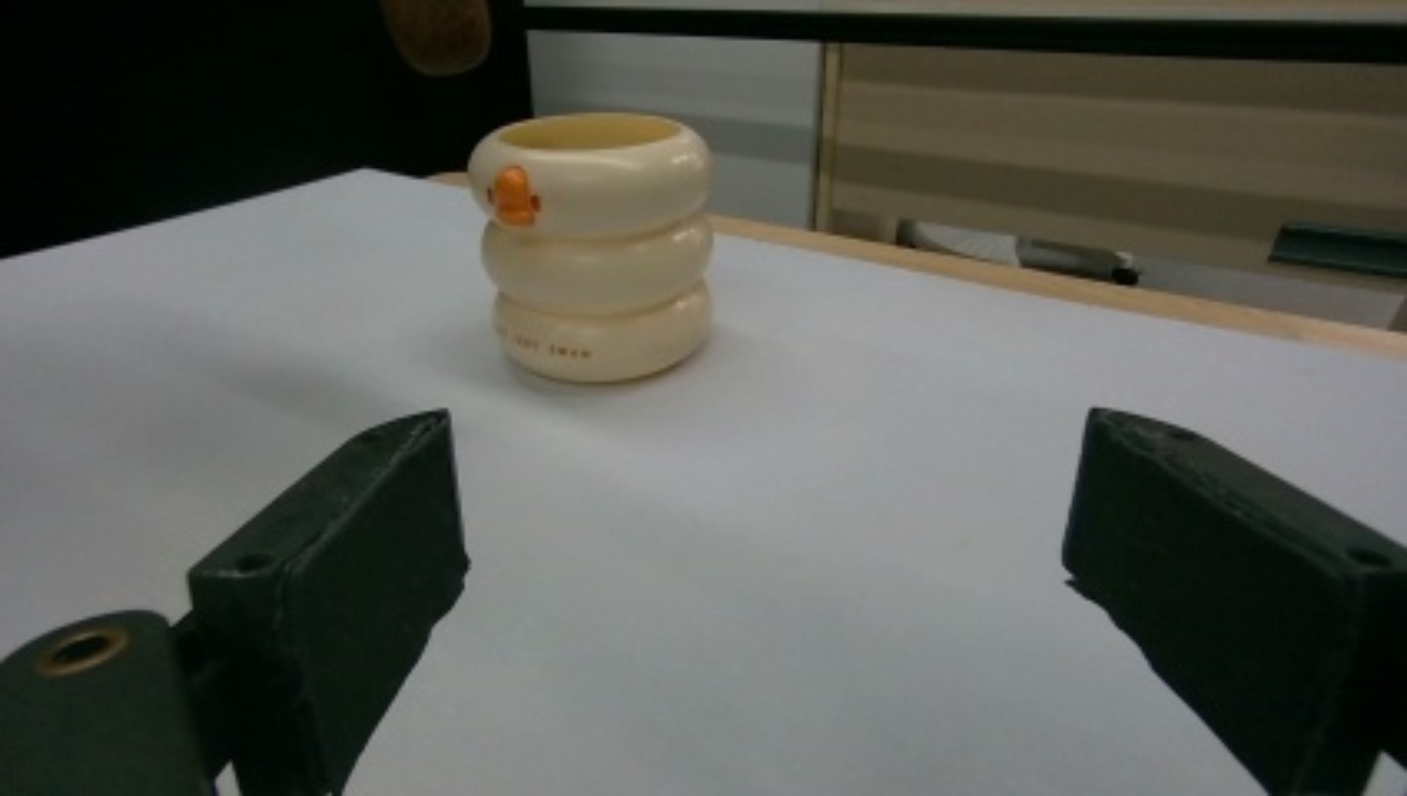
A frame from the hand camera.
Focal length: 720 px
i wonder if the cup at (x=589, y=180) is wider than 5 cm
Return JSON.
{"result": true}

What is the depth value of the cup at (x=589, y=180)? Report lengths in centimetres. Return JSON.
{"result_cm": 26.9}

